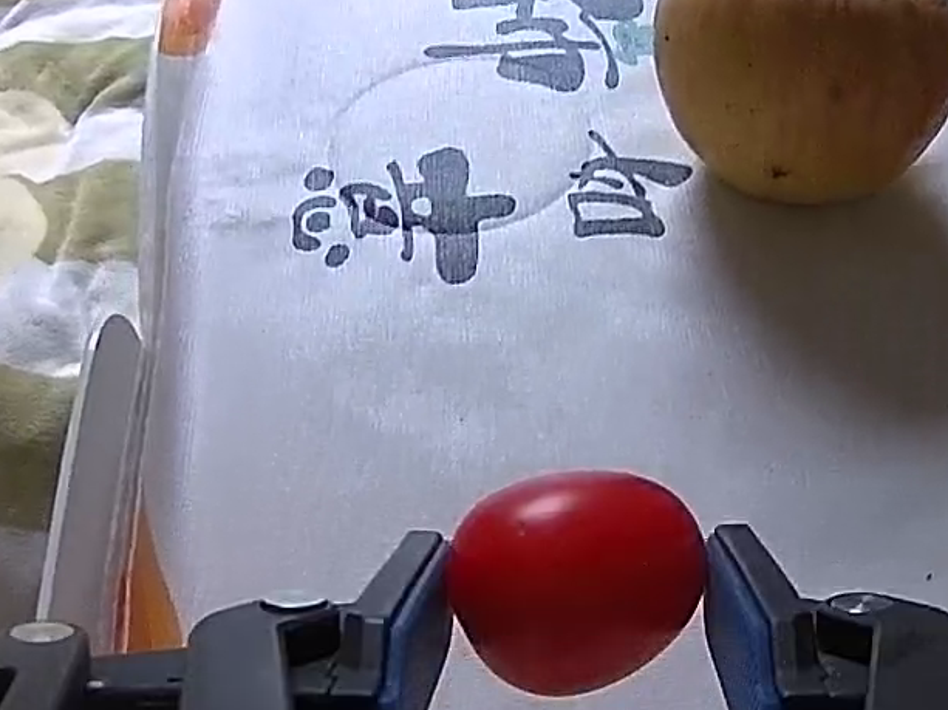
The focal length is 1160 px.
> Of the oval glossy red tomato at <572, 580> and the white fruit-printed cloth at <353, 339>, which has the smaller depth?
the oval glossy red tomato
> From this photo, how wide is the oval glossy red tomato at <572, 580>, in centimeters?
3 centimeters
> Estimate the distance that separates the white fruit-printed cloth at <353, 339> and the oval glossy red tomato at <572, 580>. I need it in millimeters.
135 millimeters
